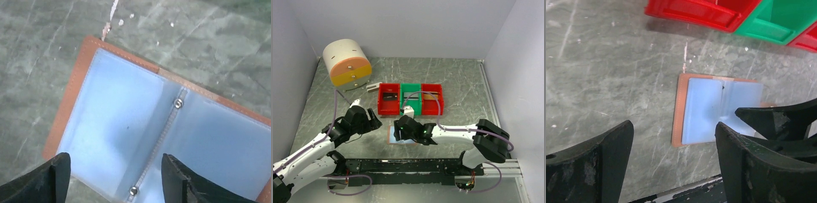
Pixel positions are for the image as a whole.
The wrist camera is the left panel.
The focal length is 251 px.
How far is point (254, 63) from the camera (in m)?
0.153
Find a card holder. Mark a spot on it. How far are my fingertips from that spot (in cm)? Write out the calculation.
Where the fingertips would meet: at (115, 161), depth ≈ 14.9 cm
Card holder: at (124, 120), depth ≈ 17.8 cm
Ahead = object depth - fingertip depth = 17.8 - 14.9 = 2.9 cm
Right of the fingertips ≈ 0.5 cm
Down from the fingertips ≈ -2.5 cm
Total distance = sqrt(ahead^2 + right^2 + down^2) = sqrt(2.9^2 + 0.5^2 + (-2.5)^2) = 3.9 cm
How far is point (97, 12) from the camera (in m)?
0.180
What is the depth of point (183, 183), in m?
0.103
